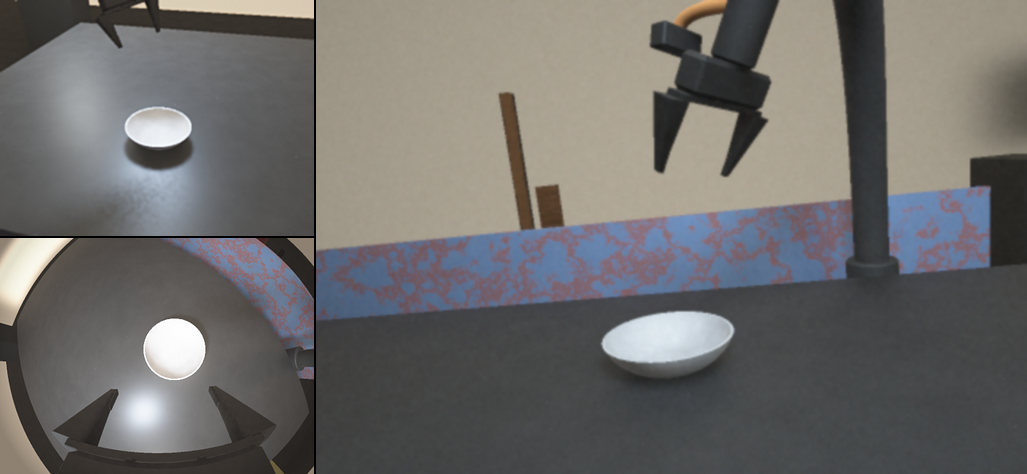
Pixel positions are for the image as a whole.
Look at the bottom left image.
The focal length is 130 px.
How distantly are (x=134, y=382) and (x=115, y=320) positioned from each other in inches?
8.15

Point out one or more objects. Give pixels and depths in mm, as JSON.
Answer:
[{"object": "bowl", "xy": [174, 349], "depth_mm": 337}]

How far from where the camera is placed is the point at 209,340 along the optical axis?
0.326 metres

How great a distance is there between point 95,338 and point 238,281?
0.710 m

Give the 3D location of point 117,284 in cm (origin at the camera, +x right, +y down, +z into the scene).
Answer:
(-14.7, -26.5, 39.9)

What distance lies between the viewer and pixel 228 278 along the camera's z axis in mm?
511

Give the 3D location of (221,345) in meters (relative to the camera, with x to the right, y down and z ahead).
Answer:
(0.181, -0.030, 0.318)

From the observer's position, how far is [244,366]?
0.983 feet

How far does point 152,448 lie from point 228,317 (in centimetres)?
46.8

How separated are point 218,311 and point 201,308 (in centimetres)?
5.4

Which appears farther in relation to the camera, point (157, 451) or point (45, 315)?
point (45, 315)

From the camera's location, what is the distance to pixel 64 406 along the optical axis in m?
0.401

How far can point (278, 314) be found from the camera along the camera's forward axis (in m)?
0.370

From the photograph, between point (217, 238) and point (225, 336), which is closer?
point (225, 336)

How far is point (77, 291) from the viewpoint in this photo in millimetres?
441

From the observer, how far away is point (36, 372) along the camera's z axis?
18.15 inches

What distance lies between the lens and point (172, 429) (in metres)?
0.321

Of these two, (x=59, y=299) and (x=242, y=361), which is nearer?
(x=242, y=361)
